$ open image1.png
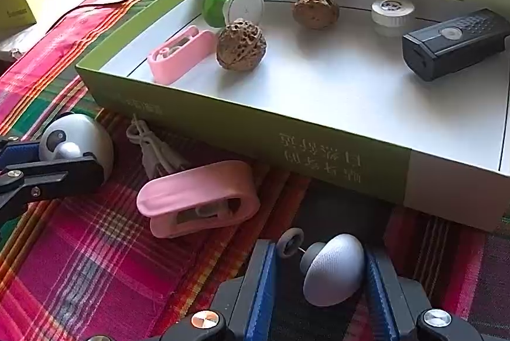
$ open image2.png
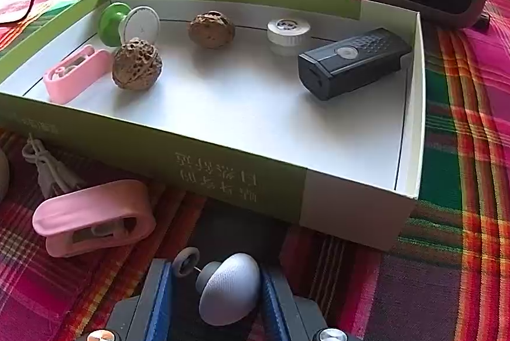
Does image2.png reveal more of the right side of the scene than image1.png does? Yes.
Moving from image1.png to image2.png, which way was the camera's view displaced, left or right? Right.
